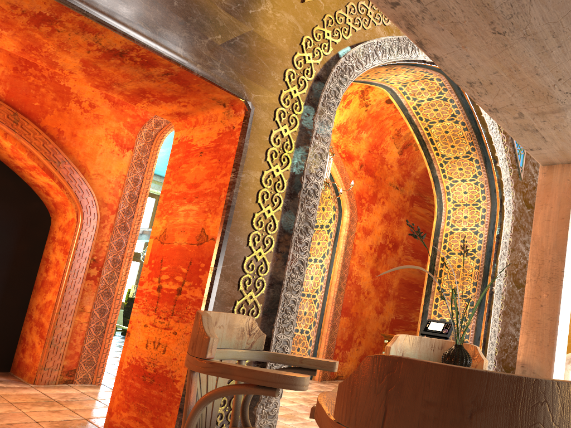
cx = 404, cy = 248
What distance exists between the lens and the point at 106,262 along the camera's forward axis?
5.77 metres

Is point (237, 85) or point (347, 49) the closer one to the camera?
point (237, 85)

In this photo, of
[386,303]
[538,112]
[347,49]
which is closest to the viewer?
[538,112]

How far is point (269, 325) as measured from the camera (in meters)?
3.84

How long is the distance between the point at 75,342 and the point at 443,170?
17.5 ft

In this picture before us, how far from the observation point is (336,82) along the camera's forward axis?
4210 mm

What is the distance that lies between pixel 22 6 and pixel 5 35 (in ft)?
1.82

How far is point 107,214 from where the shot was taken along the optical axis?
5779 millimetres

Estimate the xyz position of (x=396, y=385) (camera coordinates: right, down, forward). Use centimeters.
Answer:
(0, 28, 96)

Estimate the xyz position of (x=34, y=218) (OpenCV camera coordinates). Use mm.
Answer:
(-4520, -368, 5861)

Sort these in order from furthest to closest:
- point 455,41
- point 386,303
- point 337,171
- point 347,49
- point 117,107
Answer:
point 386,303 → point 337,171 → point 117,107 → point 347,49 → point 455,41

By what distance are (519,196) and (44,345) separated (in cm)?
662

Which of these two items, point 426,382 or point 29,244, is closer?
point 426,382

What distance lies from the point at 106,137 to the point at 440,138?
4.36 meters

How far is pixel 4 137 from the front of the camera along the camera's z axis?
16.3ft

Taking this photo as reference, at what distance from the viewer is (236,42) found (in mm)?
3520

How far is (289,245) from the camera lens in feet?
13.0

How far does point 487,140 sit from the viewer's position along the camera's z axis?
22.0 feet

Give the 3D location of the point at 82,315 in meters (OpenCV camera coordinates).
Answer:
(-3.73, 0.79, 5.60)

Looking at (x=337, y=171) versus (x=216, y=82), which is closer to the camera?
(x=216, y=82)

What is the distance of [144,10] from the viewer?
9.84 ft

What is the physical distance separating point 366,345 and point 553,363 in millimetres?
6940

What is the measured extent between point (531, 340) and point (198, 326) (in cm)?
213
